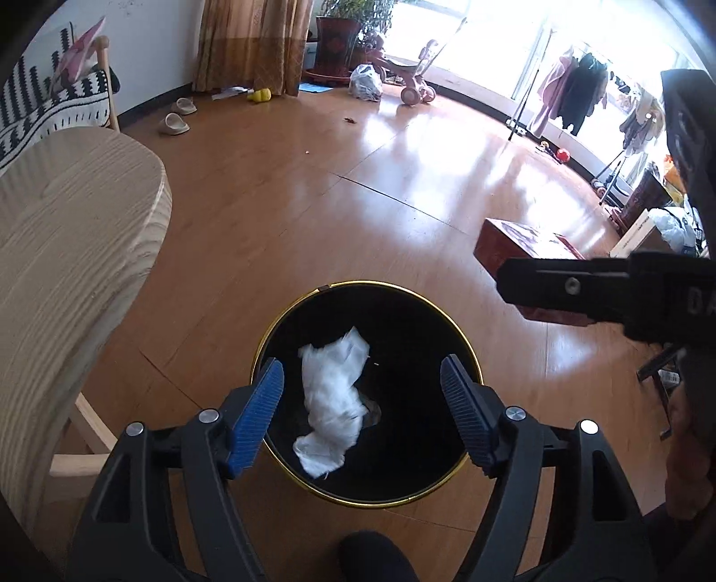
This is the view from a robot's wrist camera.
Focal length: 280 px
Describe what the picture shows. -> A gripper is held over a black bin with a crumpled white tissue in it, on a shiny brown floor in a bright room with a wooden table, a plant and hanging clothes.
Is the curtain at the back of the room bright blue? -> No, it's brown and tan.
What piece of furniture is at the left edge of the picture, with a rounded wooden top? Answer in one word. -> Table
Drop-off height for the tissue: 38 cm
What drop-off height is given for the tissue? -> The drop-off height given for the tissue is 38 cm.
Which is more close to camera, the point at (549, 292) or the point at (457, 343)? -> point at (549, 292)
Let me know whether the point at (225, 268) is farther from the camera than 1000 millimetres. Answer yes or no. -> No.
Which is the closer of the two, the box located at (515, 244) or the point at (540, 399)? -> box located at (515, 244)
